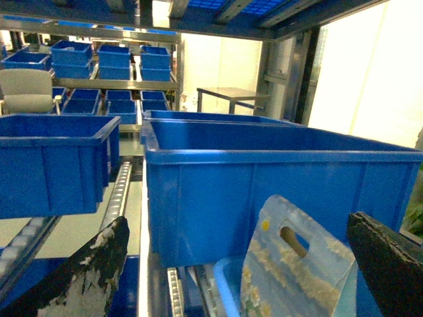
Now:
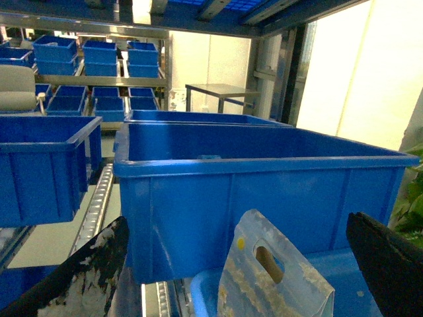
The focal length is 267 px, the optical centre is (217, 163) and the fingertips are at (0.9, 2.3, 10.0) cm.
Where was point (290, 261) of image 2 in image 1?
[315, 237]
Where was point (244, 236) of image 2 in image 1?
[269, 218]
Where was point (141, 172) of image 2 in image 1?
[171, 159]
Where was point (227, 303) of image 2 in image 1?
[252, 282]
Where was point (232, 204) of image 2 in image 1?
[253, 194]
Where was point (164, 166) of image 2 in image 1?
[193, 155]
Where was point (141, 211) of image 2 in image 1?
[170, 197]
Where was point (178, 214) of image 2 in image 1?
[203, 201]
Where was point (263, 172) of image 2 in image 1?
[283, 163]
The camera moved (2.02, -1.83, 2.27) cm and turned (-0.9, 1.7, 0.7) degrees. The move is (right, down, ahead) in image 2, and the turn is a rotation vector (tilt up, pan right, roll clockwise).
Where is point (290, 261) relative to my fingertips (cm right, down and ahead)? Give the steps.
In image 1: (315, 237)
Lens distortion: small
Without the rotation = (315, 237) rotated by (0.9, -1.7, -0.7) degrees = (307, 231)
Shift in y = 231 - 261 = -30 px
Pixels from centre = 231 - 163 = 68 px
Depth = (focal length * move down - pixels from centre * move ahead) / shift = (267 * (-1.83) - 68 * 2.27) / (-30) = (-488.61 - 154.36) / (-30) = -642.97 / (-30) = 21.4 cm
Right of the camera: about 6.0 cm
Down from the camera: about 8.0 cm
Offset = (right, down, depth) - fingertips = (6.0, 8.0, 21.4) - (0.9, 2.3, 10.0) = (5.1, 5.7, 11.4) cm
Between the fingers? no
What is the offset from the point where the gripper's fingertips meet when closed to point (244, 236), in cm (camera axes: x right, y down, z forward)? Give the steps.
In image 1: (269, 218)
Lens distortion: small
Without the rotation = (269, 218) rotated by (0.9, -1.7, -0.7) degrees = (261, 213)
Shift in y = 213 - 236 = -23 px
Pixels from centre = 213 - 163 = 50 px
Depth = (focal length * move down - pixels from centre * move ahead) / shift = (267 * (-1.83) - 50 * 2.27) / (-23) = (-488.61 - 113.5) / (-23) = -602.11 / (-23) = 26.2 cm
Right of the camera = (x - centre x) * depth / focal length = (244 - 217) * 26.2 / 267 = 2.6 cm
Down from the camera = (y - centre y) * depth / focal length = (236 - 163) * 26.2 / 267 = 7.2 cm
Offset = (right, down, depth) - fingertips = (2.6, 7.2, 26.2) - (0.9, 2.3, 10.0) = (1.7, 4.9, 16.2) cm
Between the fingers? no
